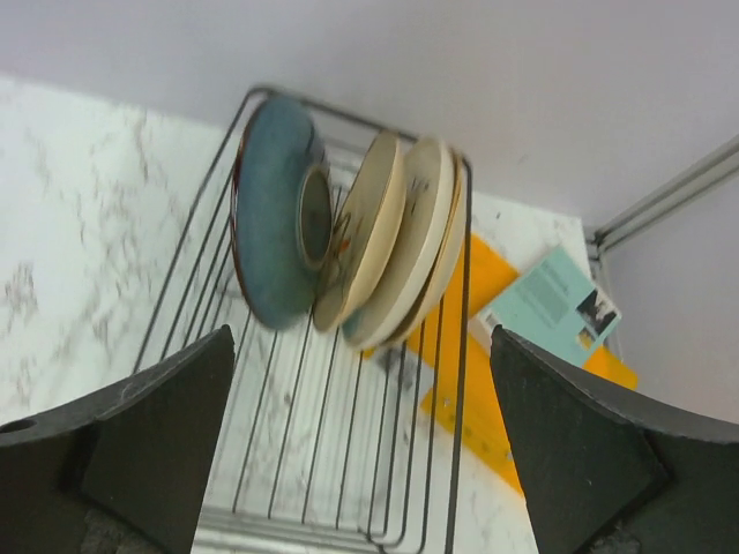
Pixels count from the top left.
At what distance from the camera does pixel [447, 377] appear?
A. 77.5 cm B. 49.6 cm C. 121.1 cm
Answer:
B
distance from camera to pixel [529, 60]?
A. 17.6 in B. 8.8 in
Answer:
A
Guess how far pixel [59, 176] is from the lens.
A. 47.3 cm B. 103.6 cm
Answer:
A
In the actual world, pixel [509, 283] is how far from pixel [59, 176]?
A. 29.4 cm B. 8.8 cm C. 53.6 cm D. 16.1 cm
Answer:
C
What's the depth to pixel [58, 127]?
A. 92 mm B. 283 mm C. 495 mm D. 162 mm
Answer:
C
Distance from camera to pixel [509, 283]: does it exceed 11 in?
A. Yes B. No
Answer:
A
